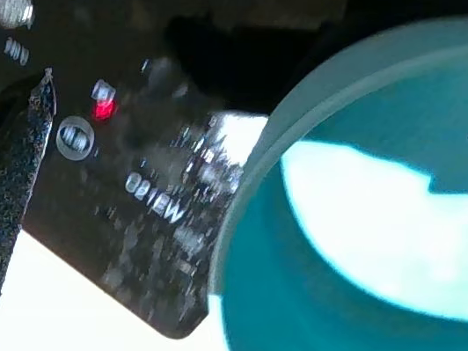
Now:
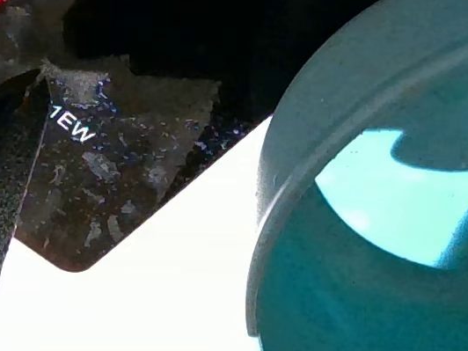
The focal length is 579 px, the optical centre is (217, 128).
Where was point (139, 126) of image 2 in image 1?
[218, 203]
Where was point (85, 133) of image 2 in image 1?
[175, 214]
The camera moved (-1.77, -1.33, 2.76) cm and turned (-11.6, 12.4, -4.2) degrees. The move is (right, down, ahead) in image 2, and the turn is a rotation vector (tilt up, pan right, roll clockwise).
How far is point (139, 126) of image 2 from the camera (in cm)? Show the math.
In image 1: (218, 203)
Lens distortion: small
Corrected for the turn = (218, 203) rotated by (11.6, -12.4, 4.2) degrees = (89, 80)
Disparity in x = 89 - 139 = -50 px
Pixels from centre = 89 - 217 = -128 px
Depth = (focal length × move right - pixels from centre × move ahead) / disparity = (579 × (-1.77) - (-128) × 2.76) / (-50) = (-1024.83 - (-353.28)) / (-50) = -671.55 / (-50) = 13.4 cm
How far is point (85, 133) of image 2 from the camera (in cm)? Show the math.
In image 1: (175, 214)
Lens distortion: small
Corrected for the turn = (175, 214) rotated by (11.6, -12.4, 4.2) degrees = (44, 89)
Disparity in y = 89 - 133 = -44 px
Pixels from centre = 89 - 128 = -39 px
Depth = (focal length × move down - pixels from centre × move ahead) / disparity = (579 × (-1.33) - (-39) × 2.76) / (-44) = (-770.07 - (-107.64)) / (-44) = -662.43 / (-44) = 15.1 cm
